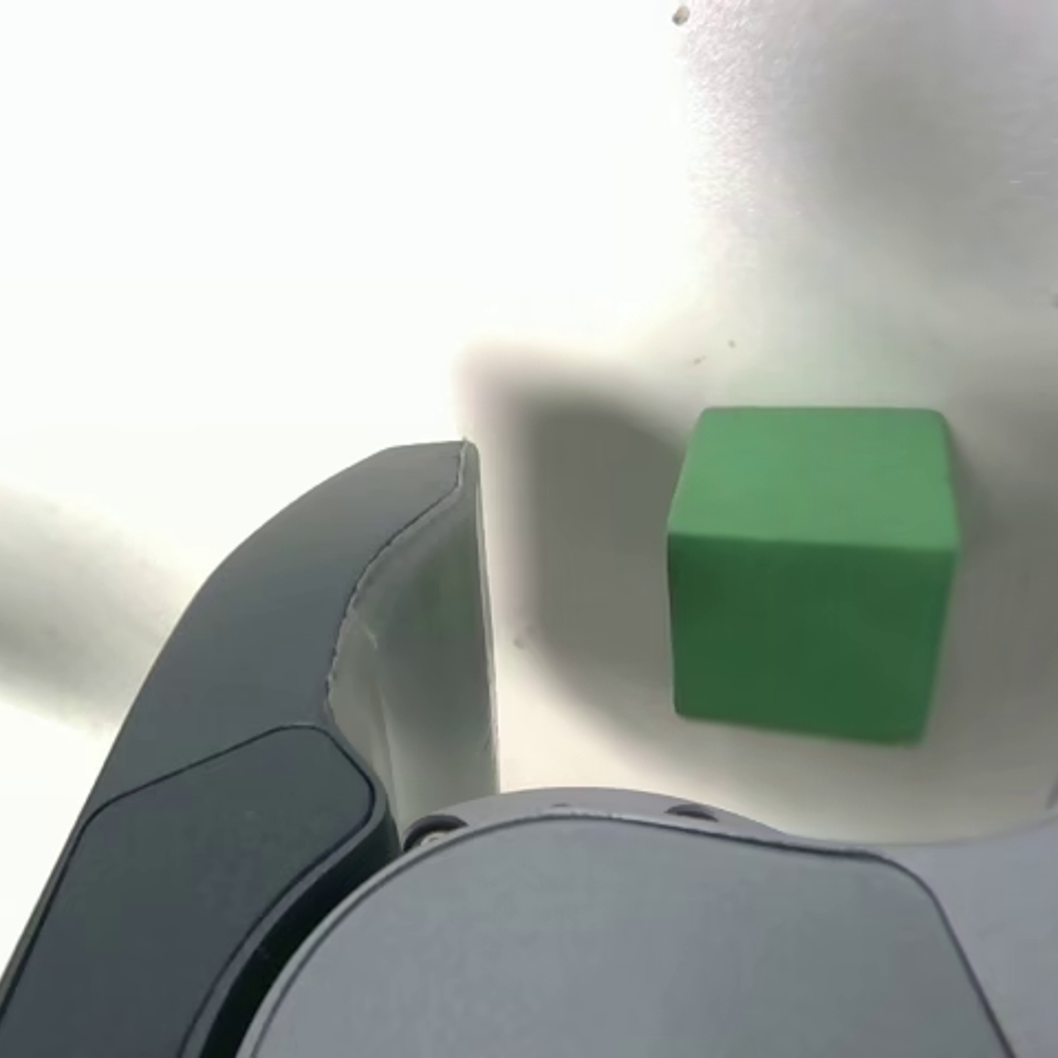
Would a gripper entering from the right border of the photo reach the cube at pixel <814, 523> sooner than one entering from the left border?
1: no
2: yes
2
Going by the picture, should the cube at pixel <814, 523> be shifted right or left to make it more off-centre?
1: right
2: left
1
